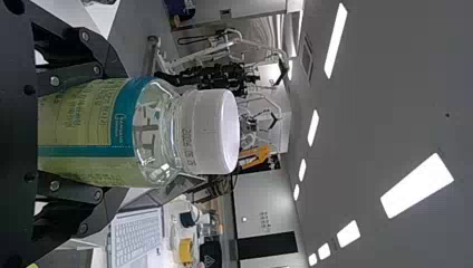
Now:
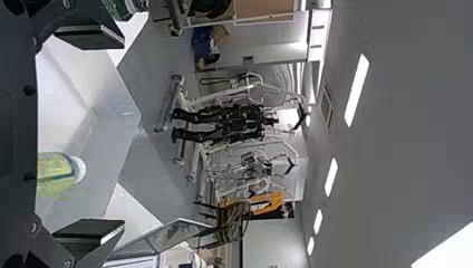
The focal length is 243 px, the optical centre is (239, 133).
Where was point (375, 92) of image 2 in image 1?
[353, 42]
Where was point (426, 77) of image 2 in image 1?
[400, 26]
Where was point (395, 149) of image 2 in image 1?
[370, 98]
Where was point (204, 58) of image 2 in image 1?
[179, 15]
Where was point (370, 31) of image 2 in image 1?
out of view
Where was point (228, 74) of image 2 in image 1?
[206, 31]
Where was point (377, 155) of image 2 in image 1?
[354, 105]
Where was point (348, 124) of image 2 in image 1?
[328, 76]
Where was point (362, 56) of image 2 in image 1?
[340, 6]
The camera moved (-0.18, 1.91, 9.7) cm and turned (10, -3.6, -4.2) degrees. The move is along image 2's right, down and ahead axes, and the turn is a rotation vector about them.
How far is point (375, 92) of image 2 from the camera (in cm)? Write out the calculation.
In image 1: (353, 42)
Lens distortion: small
Without the rotation = (353, 42) rotated by (-10, 3.6, 4.2) degrees = (371, 95)
Disparity in x = 371 - 375 = -4 px, too small to triangulate
Estimated depth ≈ 311.8 cm
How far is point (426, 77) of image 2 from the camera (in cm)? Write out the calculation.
In image 1: (400, 26)
Lens distortion: small
Without the rotation = (400, 26) rotated by (-10, 3.6, 4.2) degrees = (419, 82)
Disparity in x = 419 - 426 = -7 px, too small to triangulate
Estimated depth ≈ 221.7 cm
